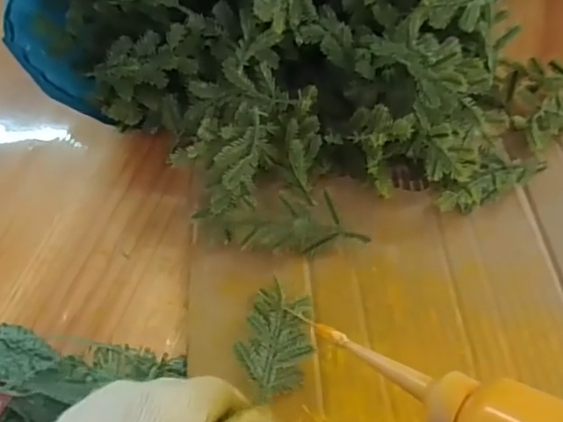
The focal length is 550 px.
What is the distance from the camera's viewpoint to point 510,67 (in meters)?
0.43

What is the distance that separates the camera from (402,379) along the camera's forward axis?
0.27m

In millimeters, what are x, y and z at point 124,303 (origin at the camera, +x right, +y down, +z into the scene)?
(-103, 61, 364)

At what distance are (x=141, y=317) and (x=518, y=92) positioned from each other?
32.0 cm

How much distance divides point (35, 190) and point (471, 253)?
324 millimetres

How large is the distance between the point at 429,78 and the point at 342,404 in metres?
0.22

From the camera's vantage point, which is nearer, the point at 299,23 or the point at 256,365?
the point at 256,365

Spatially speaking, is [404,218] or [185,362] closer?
[185,362]

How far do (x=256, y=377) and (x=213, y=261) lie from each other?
9.5 cm

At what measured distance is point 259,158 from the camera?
378 mm

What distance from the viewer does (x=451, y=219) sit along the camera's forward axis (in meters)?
0.37

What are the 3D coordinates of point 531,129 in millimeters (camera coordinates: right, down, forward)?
(179, -59, 389)

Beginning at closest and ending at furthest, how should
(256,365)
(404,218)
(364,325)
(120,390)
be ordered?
(120,390)
(256,365)
(364,325)
(404,218)

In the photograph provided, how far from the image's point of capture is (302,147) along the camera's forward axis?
0.37 m

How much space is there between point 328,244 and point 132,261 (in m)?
0.14

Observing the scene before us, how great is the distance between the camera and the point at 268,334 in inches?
12.72

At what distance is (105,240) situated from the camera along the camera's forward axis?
0.39 meters

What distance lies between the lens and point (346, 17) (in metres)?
0.41

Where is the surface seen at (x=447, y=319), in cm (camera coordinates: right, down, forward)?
(10.0, 6.6, 33.0)

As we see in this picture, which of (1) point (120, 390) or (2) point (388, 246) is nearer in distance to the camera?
(1) point (120, 390)

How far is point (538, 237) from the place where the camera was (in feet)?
1.17

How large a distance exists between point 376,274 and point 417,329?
0.04m

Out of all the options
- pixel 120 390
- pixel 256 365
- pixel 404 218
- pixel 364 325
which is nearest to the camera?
pixel 120 390
